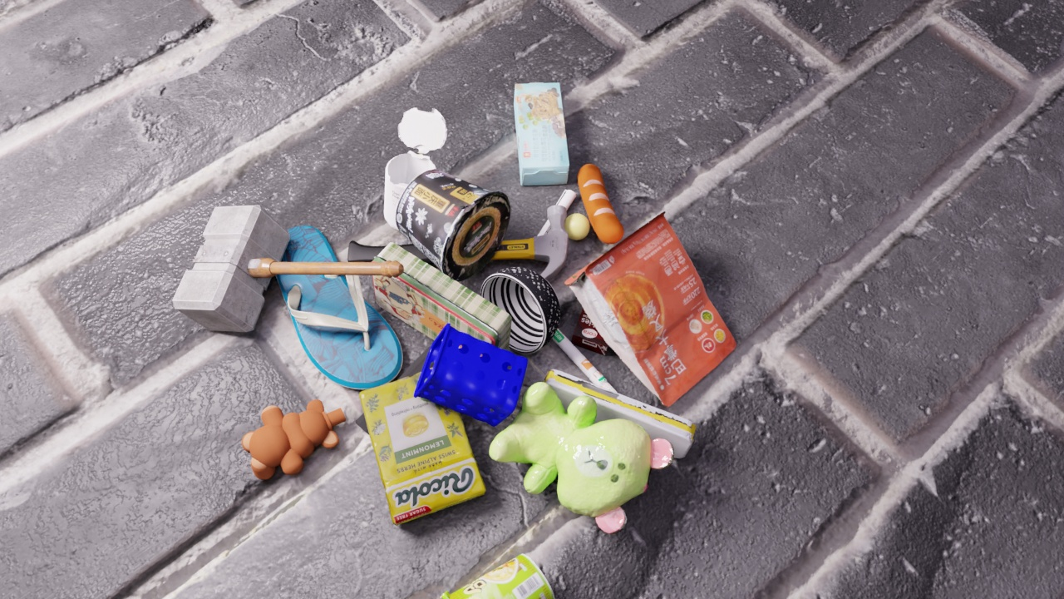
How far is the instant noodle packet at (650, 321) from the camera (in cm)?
105.1
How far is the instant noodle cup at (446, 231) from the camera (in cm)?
105.0
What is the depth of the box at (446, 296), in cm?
103.5
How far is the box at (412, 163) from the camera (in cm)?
111.7
